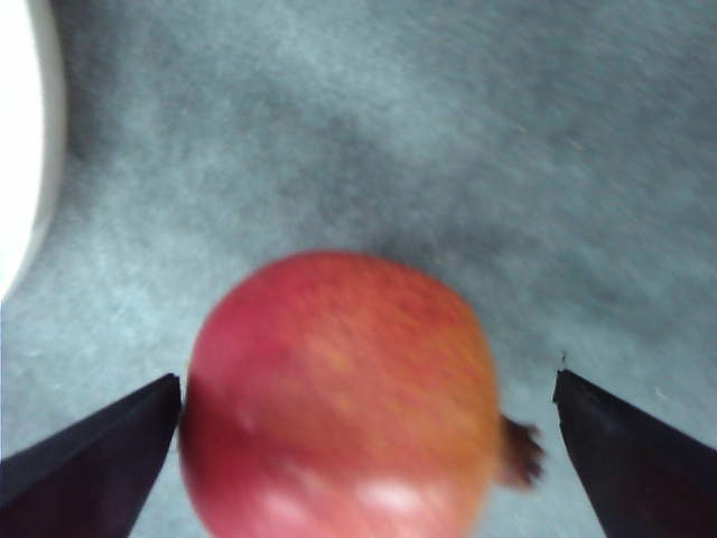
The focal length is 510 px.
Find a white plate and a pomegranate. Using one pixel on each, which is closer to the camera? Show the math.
White plate: at (22, 135), depth: about 14.9 cm
Pomegranate: at (336, 392), depth: about 9.7 cm
Compare the depths: 9.7 < 14.9
Closer: pomegranate
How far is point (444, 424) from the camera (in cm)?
9.7
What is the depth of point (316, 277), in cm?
11.3
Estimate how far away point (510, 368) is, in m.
0.155
